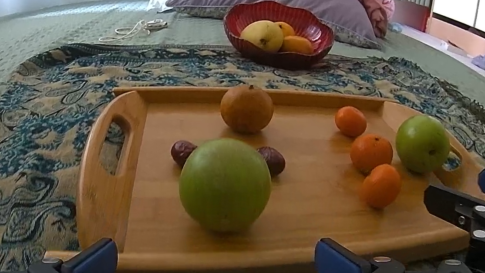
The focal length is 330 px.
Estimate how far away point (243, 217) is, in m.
0.19
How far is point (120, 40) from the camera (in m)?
0.69
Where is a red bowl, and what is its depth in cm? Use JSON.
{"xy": [267, 59], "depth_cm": 54.4}
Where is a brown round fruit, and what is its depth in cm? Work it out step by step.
Position in the image: (247, 108)
Opposite edges: (219, 109), (274, 109)
Span in pixels = 274 - 219 = 55 px
Actual span ≈ 5.3 cm
Depth = focal length · actual span / span in pixels = 330 · 5.3 / 55 = 31.8 cm
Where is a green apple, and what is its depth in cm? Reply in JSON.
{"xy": [422, 144], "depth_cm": 25.8}
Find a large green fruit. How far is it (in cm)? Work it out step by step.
Position in the image: (225, 185)
Opposite edges: (189, 155), (260, 214)
Span in pixels = √((260 - 189)² + (214 - 155)²) = 92 px
Actual span ≈ 5.6 cm
Depth = focal length · actual span / span in pixels = 330 · 5.6 / 92 = 20.1 cm
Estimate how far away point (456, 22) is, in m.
1.20
